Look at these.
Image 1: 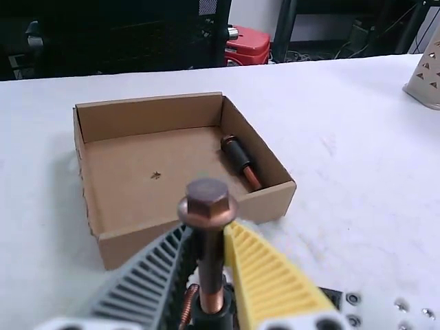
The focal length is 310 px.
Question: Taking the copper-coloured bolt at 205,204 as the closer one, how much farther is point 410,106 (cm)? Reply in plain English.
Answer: The depth of point 410,106 exceeds that of the copper-coloured bolt at 205,204 by 35.4 cm.

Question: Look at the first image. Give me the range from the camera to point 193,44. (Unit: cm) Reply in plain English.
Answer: Point 193,44 appears at a camera distance of 81.0 cm.

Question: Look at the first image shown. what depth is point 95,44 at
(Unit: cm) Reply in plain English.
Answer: The photo places point 95,44 at a depth of 70.0 cm.

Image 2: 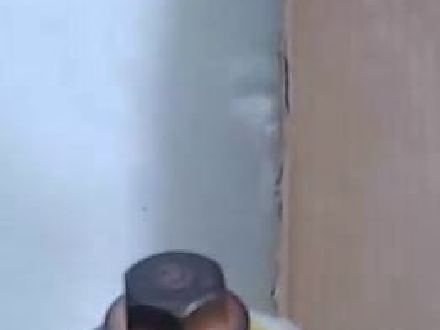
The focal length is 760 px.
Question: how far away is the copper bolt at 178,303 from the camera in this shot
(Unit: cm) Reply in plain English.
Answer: The estimated depth of the copper bolt at 178,303 from the camera is 10.6 cm.

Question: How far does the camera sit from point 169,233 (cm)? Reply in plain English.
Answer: The distance between the lens and point 169,233 is 19.9 cm.

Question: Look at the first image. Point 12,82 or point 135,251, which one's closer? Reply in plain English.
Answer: Of point 135,251 and point 12,82, nearest the camera position is point 135,251.

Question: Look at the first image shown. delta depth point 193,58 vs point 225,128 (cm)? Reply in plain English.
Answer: The depth offset of point 193,58 relative to point 225,128 is 48.5 cm.

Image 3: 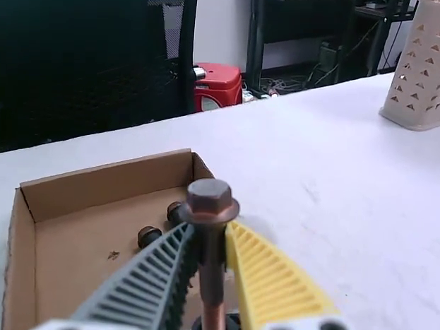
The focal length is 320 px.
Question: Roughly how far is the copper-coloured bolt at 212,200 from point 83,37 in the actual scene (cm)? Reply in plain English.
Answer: Measured point to point, the copper-coloured bolt at 212,200 and point 83,37 are 62.5 cm apart.

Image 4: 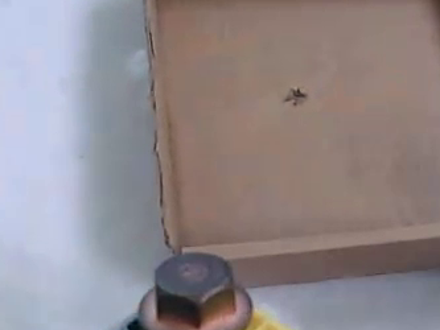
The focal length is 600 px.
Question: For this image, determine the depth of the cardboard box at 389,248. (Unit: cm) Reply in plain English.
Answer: The distance between the camera and the cardboard box at 389,248 comes out to 19.4 cm.

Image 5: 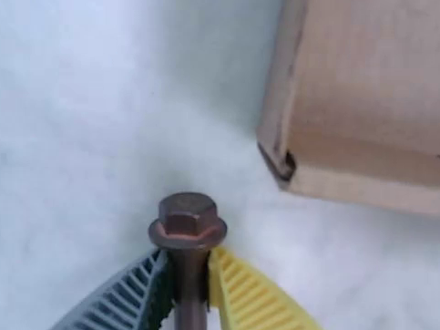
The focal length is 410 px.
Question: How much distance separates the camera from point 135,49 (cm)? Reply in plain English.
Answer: The distance between the lens and point 135,49 is 11.5 cm.

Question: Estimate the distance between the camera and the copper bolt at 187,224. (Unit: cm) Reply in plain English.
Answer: In this image, the depth of the copper bolt at 187,224 is roughly 10.6 cm.

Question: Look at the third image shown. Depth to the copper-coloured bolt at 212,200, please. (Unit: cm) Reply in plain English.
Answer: From where the picture was taken, the copper-coloured bolt at 212,200 is about 10.8 cm away.

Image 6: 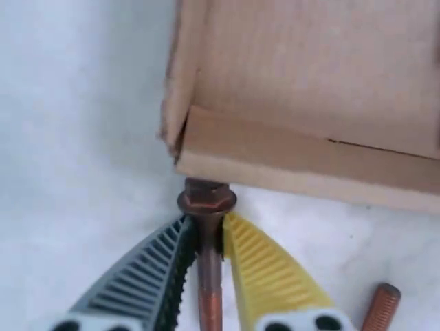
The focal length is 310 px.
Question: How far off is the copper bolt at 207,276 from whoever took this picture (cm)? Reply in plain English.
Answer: The distance between the camera and the copper bolt at 207,276 comes out to 11.7 cm.

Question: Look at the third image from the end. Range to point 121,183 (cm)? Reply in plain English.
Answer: The photo places point 121,183 at a depth of 23.8 cm.

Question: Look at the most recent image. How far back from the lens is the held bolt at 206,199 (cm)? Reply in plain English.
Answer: Along the camera's viewing axis, the held bolt at 206,199 is 10.8 cm out.

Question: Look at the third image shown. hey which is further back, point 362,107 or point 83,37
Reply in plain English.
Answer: Of point 362,107 and point 83,37, the one with the larger depth is point 83,37.

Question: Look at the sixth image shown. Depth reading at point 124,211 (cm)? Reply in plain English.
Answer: The depth of point 124,211 is 12.0 cm.

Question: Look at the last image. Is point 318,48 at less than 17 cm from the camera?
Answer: Yep.

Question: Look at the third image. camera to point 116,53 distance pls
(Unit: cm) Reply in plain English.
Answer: Relative to the camera, point 116,53 sits at a depth of 66.6 cm.

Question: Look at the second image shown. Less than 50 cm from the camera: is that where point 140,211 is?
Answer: Yep.

